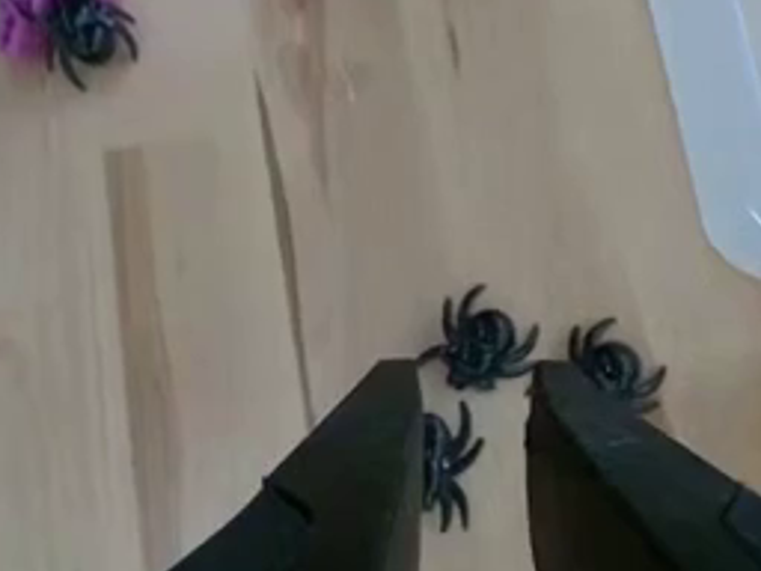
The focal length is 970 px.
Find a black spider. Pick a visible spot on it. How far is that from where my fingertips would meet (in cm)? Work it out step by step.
Where the fingertips would meet: pixel (488, 425), depth ≈ 10.9 cm
Black spider: pixel (480, 349), depth ≈ 24.1 cm
Ahead = object depth - fingertip depth = 24.1 - 10.9 = 13.2 cm
Right of the fingertips ≈ 1.1 cm
Down from the fingertips ≈ 0.4 cm
Total distance = √(ahead² + right² + down²) = √(13.2² + 1.1² + 0.4²) = 13.3 cm
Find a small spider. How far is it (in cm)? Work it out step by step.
Position in the image: (90, 25)
Edge pixels: (64, 69), (114, 6)
Size in pixels = √((114 - 64)² + (69 - 6)²) = 80 px
Real size ≈ 2.2 cm
Depth = focal length · real size / size in pixels = 970 · 2.2 / 80 = 26.7 cm
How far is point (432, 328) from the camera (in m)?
0.245
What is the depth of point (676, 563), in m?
0.066
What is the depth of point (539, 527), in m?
0.098
